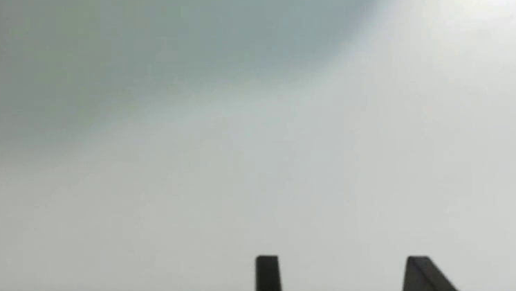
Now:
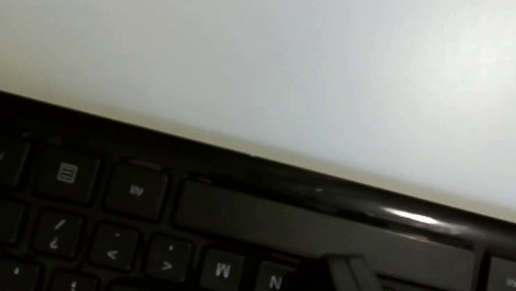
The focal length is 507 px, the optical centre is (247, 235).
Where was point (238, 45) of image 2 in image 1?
[297, 241]
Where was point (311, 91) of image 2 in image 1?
[353, 259]
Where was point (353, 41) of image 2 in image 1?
[375, 218]
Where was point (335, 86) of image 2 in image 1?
[368, 252]
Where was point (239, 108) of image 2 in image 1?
[307, 283]
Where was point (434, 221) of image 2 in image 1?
out of view
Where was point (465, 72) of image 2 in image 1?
[458, 219]
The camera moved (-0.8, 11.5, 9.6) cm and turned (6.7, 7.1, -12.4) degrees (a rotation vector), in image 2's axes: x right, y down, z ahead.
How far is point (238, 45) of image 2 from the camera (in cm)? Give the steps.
Match in image 1: (297, 241)
Lens distortion: small
With the camera's turn undone = (297, 241) rotated by (-6.7, -7.1, 12.4) degrees = (226, 304)
Disparity in y = 304 - 45 = 259 px
Pixels from centre = 304 - 235 = 69 px
Depth = (focal length * move down - pixels from centre * move ahead) / disparity = (507 * 11.5 - 69 * 9.6) / 259 = (5830.5 - 662.4) / 259 = 5168.1 / 259 = 20.0 cm
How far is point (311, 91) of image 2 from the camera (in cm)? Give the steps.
Match in image 1: (353, 259)
Lens distortion: small
With the camera's turn undone = (353, 259) rotated by (-6.7, -7.1, 12.4) degrees = (276, 333)
Disparity in y = 333 - 91 = 242 px
Pixels from centre = 333 - 235 = 98 px
Depth = (focal length * move down - pixels from centre * move ahead) / disparity = (507 * 11.5 - 98 * 9.6) / 242 = (5830.5 - 940.8) / 242 = 4889.7 / 242 = 20.2 cm
